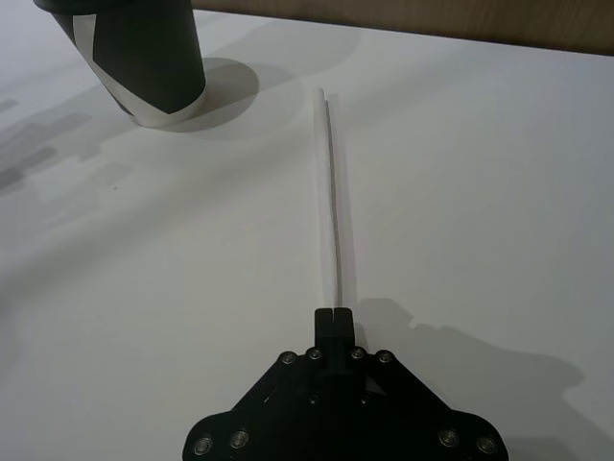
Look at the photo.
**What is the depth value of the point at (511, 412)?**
Depth: 15.8 centimetres.

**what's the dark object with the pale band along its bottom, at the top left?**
it's a cup, seemingly a disposable one.

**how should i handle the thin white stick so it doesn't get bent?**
grip it gently and avoid squeezing or pushing on it too hard.

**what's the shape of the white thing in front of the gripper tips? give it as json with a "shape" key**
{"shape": "long thin rod"}

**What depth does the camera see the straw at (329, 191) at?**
Roughly 23.1 centimetres from the viewpoint.

